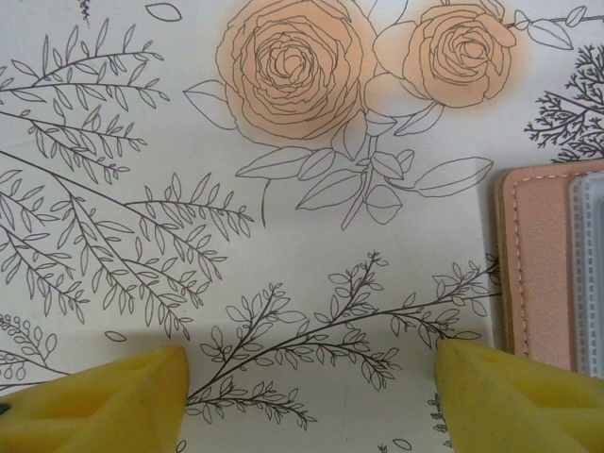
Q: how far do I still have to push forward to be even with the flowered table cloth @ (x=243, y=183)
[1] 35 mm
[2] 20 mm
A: 2
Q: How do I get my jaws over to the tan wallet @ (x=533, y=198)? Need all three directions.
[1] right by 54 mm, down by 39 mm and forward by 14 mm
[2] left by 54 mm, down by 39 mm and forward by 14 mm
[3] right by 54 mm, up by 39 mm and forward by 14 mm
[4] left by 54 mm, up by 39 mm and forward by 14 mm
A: 3
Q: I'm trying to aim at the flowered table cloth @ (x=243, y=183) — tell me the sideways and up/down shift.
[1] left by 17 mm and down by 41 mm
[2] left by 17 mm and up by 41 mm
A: 2
